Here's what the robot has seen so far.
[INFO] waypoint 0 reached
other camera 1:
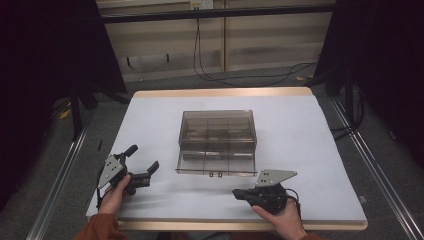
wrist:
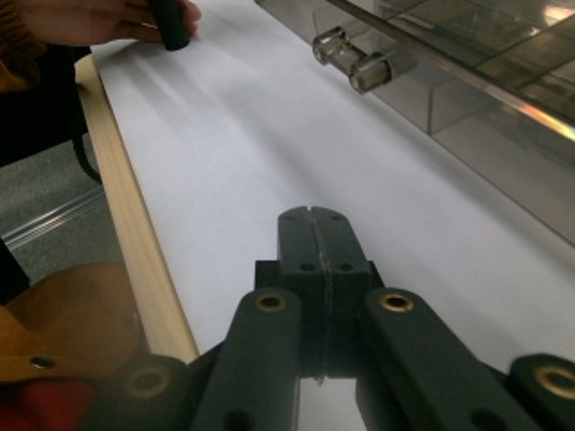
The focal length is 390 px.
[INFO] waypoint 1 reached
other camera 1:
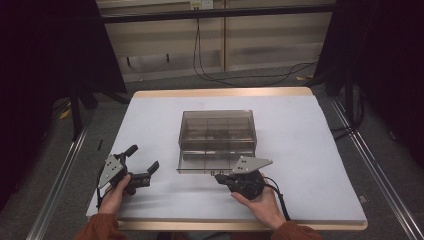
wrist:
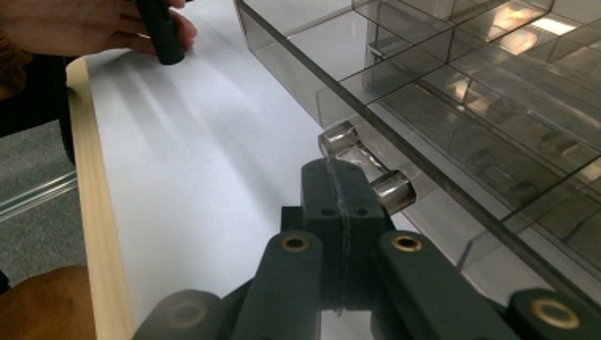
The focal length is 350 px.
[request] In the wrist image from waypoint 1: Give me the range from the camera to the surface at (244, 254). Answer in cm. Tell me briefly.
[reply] The z-distance from the camera to the surface at (244, 254) is 17.8 cm.
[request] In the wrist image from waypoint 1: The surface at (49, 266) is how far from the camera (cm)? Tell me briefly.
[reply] Seen from the camera, the surface at (49, 266) lies at a depth of 99.1 cm.
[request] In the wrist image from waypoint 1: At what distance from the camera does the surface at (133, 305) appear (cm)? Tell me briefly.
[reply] The distance from the camera to the surface at (133, 305) is 16.6 cm.
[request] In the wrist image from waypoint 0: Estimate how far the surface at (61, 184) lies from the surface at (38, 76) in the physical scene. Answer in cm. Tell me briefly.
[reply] Taking depth into account, the surface at (38, 76) and the surface at (61, 184) are 123.4 cm apart.
